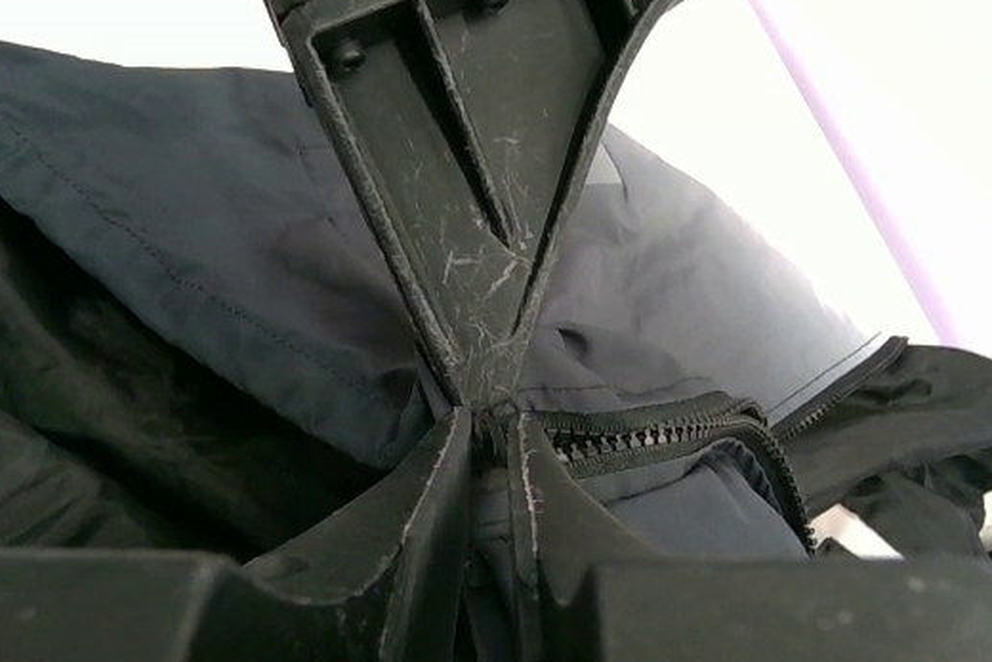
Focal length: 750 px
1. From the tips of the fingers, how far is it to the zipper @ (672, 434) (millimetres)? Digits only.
57
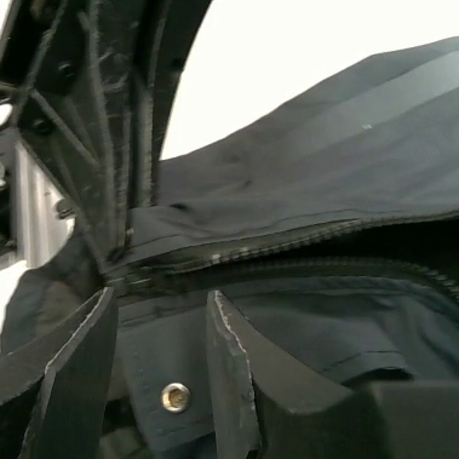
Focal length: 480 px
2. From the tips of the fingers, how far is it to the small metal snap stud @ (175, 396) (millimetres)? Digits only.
53
